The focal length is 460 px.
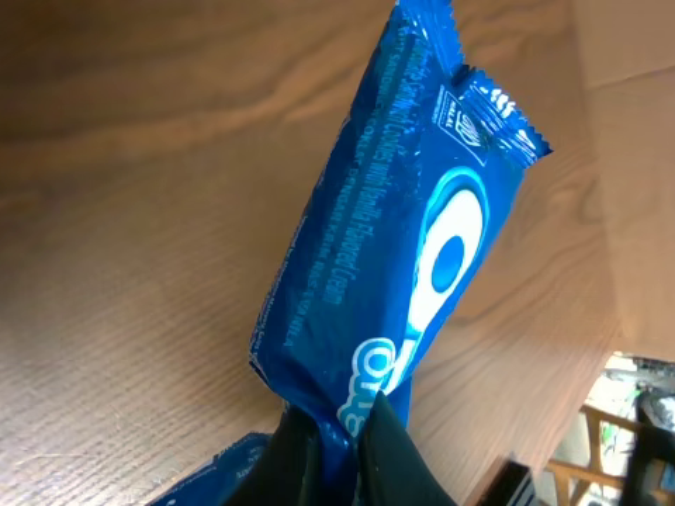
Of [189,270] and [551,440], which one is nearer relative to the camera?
[189,270]

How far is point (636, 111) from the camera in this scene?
0.61 meters

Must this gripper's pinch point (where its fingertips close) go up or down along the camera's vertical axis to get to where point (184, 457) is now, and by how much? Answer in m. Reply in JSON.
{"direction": "down", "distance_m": 0.074}

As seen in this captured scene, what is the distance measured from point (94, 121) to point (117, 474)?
0.17 meters

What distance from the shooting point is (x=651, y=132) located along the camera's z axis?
612 mm

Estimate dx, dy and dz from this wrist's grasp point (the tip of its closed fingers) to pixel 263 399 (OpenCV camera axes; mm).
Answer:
(-43, 54, 177)

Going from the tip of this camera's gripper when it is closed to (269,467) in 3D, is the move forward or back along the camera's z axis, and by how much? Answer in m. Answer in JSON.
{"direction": "back", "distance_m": 0.032}

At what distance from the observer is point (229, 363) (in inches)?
10.11

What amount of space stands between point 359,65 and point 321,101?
0.05 metres

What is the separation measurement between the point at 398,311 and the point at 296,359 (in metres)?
0.02

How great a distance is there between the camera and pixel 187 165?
0.24m

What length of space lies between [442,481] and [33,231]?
14.52 inches

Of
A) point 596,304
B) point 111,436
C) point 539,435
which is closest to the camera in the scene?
point 111,436

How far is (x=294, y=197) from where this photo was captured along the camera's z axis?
0.29m

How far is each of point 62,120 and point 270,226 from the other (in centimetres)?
11.9

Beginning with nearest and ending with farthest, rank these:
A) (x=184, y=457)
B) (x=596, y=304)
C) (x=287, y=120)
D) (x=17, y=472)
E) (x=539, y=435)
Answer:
(x=17, y=472), (x=184, y=457), (x=287, y=120), (x=539, y=435), (x=596, y=304)

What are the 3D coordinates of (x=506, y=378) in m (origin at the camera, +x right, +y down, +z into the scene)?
(0.177, 0.132, 0.478)

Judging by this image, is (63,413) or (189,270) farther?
(189,270)

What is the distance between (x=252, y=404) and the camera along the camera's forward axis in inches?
10.50

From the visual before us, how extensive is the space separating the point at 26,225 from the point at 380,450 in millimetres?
190

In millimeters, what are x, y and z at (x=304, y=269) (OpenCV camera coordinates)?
(-6, 3, 80)

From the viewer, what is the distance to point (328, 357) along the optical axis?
0.08 meters

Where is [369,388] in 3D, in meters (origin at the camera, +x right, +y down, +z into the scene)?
(0.005, 0.022, 0.076)

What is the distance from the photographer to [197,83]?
24.4 cm

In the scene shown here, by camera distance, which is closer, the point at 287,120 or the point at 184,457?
the point at 184,457

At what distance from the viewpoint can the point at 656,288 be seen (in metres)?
0.69

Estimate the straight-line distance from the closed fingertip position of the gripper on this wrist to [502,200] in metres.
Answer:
0.06
